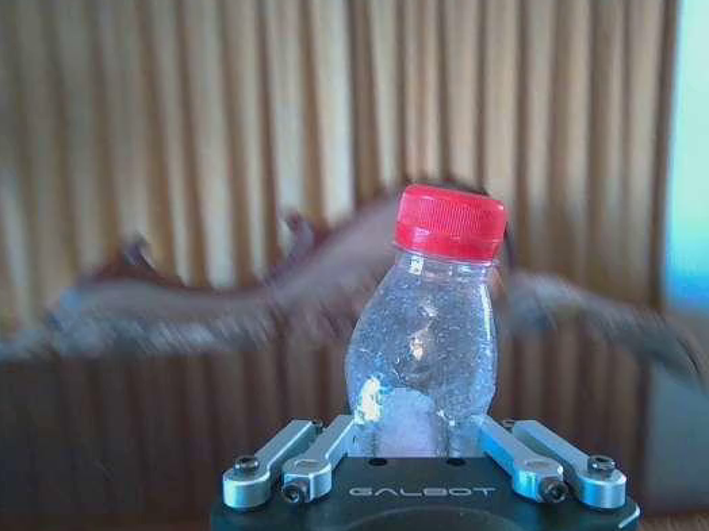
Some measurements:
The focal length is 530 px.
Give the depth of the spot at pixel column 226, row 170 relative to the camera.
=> I'd say 2.44 m.
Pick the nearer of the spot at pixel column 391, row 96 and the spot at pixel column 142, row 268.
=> The nearer one is the spot at pixel column 142, row 268.
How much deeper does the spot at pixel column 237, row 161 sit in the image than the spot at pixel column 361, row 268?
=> Estimated 0.62 m.
